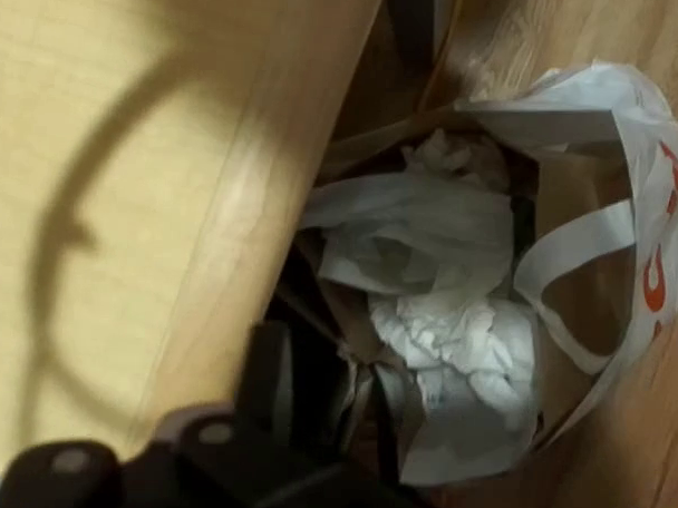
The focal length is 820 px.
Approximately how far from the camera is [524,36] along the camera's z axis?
3.322 ft

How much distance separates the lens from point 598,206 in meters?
0.544

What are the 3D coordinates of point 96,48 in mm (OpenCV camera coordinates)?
(-78, -66, 269)

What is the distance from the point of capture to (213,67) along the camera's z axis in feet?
0.870

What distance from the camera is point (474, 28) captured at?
101.8 centimetres

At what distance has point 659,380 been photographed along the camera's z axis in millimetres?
1019

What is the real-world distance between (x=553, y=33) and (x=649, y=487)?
58.6 centimetres

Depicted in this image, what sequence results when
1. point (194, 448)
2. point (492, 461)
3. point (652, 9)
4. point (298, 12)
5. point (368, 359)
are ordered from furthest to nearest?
1. point (652, 9)
2. point (368, 359)
3. point (492, 461)
4. point (298, 12)
5. point (194, 448)

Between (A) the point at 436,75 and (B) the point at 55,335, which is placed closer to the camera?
(B) the point at 55,335

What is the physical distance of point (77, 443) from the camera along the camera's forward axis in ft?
0.363

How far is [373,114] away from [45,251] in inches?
30.59

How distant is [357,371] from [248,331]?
0.394 meters

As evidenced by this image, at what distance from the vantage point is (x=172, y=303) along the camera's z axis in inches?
10.70

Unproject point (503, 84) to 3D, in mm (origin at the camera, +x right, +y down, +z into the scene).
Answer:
(205, -211, 1017)

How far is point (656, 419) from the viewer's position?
1.022 metres

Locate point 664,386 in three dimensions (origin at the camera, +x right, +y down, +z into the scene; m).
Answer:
(0.411, 0.167, 1.019)

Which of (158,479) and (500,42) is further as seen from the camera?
(500,42)

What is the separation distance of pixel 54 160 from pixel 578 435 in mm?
898

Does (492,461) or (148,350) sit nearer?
(148,350)

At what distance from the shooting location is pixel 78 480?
10.3cm

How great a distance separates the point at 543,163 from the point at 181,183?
0.330 meters

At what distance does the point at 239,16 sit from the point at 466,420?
41.5cm

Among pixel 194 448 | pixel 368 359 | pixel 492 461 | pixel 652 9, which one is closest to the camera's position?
pixel 194 448
